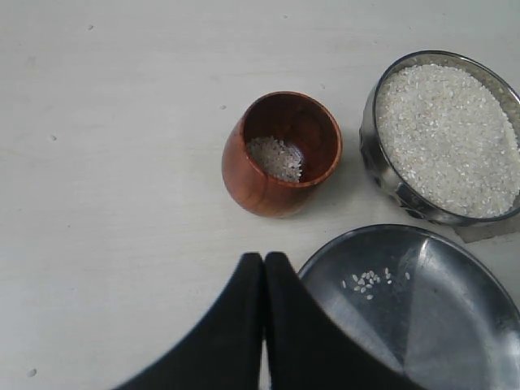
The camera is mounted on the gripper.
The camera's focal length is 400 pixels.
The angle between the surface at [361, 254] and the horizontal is 25 deg.
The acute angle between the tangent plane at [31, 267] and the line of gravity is 90 deg.
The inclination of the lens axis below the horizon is 67 deg.
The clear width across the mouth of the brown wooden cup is 0.06 metres.
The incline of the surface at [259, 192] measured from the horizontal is 84 deg.
